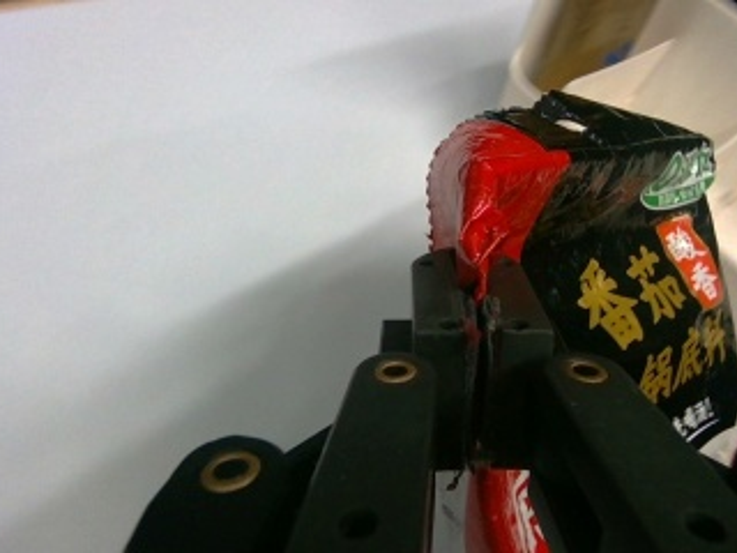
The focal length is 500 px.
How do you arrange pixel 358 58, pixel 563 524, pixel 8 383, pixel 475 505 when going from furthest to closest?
pixel 358 58, pixel 8 383, pixel 475 505, pixel 563 524

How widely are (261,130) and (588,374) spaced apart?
23.7cm

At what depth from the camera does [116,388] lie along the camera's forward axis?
185mm

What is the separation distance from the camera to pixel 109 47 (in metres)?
0.282

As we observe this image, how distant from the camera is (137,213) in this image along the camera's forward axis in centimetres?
22.7

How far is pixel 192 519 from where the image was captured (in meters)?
0.053

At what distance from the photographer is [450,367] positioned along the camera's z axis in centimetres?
7.9

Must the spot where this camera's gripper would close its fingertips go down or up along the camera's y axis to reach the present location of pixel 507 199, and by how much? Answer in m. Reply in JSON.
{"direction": "up", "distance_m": 0.023}

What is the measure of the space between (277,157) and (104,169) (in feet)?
0.255

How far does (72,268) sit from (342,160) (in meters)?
0.134

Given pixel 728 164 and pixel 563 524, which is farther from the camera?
pixel 728 164

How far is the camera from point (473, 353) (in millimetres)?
82

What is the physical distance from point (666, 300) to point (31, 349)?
21.0 cm

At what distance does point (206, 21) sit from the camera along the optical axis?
312mm

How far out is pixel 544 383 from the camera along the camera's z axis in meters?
0.071

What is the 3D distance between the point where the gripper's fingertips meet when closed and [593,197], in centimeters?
4.4

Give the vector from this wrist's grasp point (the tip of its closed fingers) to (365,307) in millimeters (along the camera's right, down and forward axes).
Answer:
(-21, 6, 111)

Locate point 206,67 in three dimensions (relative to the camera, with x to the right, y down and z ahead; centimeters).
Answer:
(-9.0, -11.7, 28.9)

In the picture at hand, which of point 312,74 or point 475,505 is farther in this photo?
point 312,74

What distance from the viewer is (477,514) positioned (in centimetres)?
9.3

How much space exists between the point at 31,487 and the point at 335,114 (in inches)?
8.66

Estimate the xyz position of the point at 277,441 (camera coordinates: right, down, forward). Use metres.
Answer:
(-0.033, 0.060, 0.185)

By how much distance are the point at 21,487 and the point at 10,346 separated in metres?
0.050

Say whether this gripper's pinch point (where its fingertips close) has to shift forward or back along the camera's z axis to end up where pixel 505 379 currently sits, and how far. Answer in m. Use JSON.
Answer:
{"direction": "back", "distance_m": 0.034}

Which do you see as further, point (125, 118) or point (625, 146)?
point (125, 118)

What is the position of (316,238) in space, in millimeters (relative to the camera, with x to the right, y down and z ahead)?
(-24, -18, 238)

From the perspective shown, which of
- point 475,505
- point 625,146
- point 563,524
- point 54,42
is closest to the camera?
point 563,524
